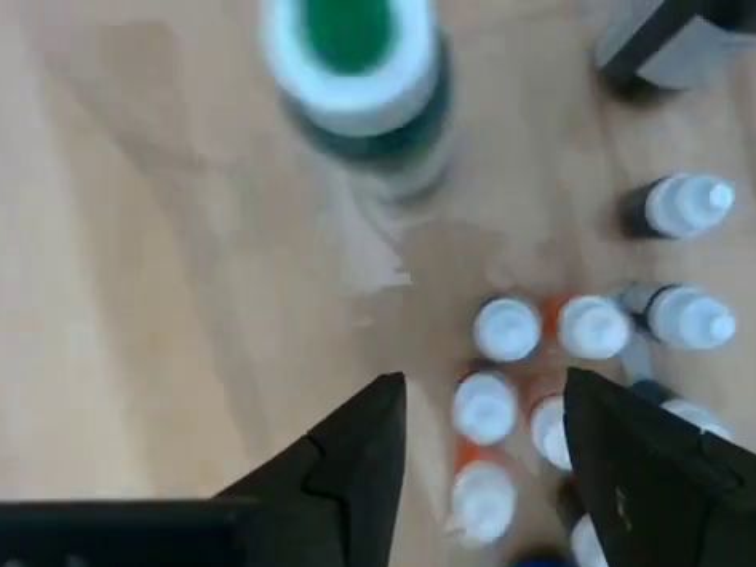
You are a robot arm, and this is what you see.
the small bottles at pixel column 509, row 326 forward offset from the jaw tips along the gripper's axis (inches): 2.3
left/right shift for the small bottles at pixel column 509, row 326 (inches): 0.6 right
